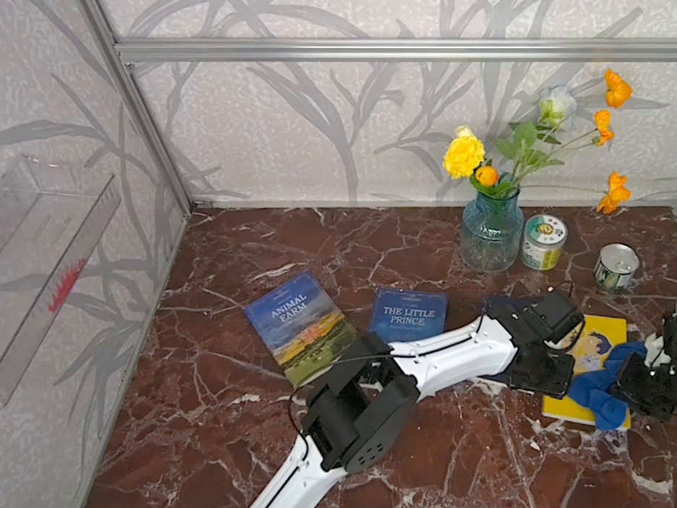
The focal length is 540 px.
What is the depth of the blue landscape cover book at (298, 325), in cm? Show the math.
Physical size ≈ 15.4 cm
Edge pixels: (266, 351), (331, 299)
Size in pixels = √((331 − 266)² + (351 − 299)²) = 83 px
Depth = focal length × physical size ÷ size in pixels = 540 × 15.4 ÷ 83 = 100.2 cm
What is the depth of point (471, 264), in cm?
111.8
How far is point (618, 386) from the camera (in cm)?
82.2
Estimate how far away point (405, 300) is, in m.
1.054
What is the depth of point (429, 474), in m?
0.855
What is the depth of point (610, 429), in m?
0.894
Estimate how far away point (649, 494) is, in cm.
83.6
